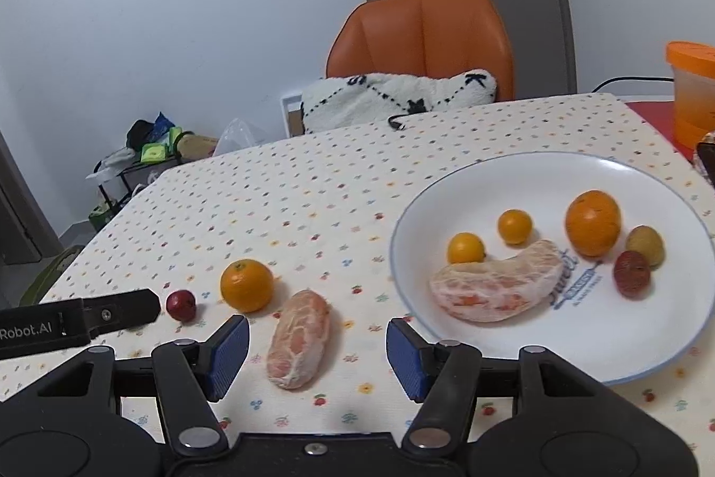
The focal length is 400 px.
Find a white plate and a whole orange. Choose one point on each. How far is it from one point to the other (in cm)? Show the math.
White plate: at (613, 337), depth ~ 16.1 cm
Whole orange: at (247, 280), depth ~ 26.3 cm
Difference in the image plane ~ 20.7 cm
Depth difference = 26.3 - 16.1 = 10.2 cm
Distance = sqrt(difference in the image plane**2 + depth difference**2) = sqrt(20.7**2 + 10.2**2) = 23.1 cm
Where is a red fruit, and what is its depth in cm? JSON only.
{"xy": [179, 304], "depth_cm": 27.9}
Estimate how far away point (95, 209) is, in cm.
220.6
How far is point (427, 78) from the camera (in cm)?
81.8
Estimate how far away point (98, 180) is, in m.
1.929
